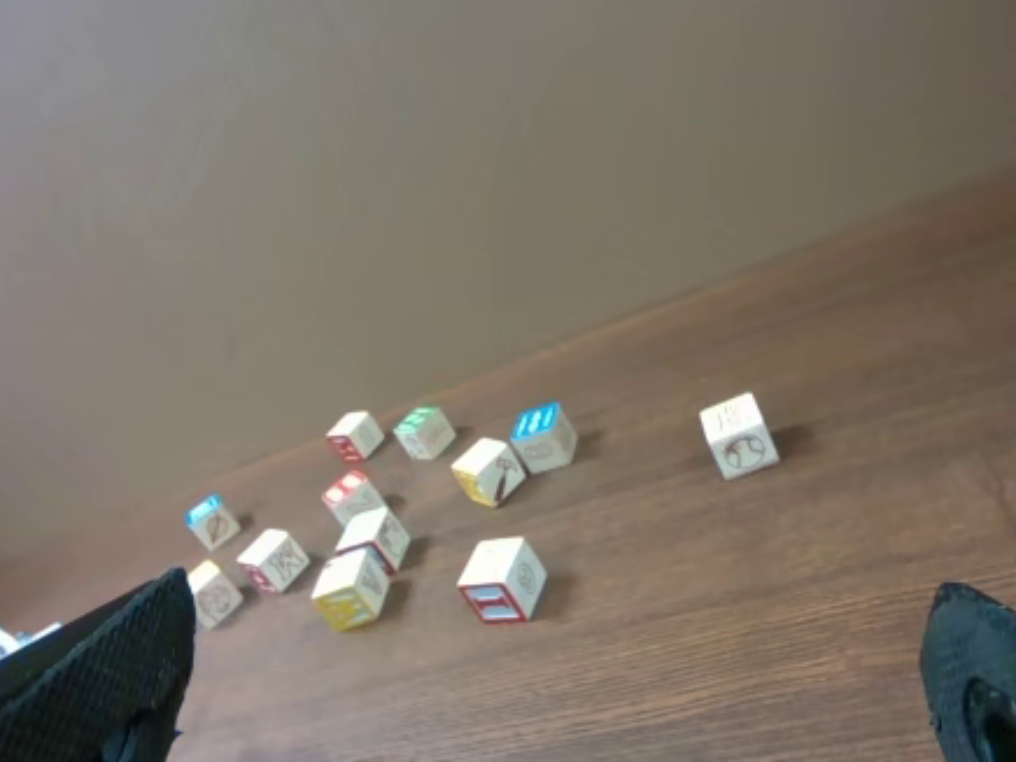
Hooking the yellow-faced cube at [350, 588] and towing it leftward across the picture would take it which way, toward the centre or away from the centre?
Away from the centre.
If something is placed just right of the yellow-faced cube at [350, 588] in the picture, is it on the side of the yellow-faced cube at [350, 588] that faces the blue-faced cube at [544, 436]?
Yes.
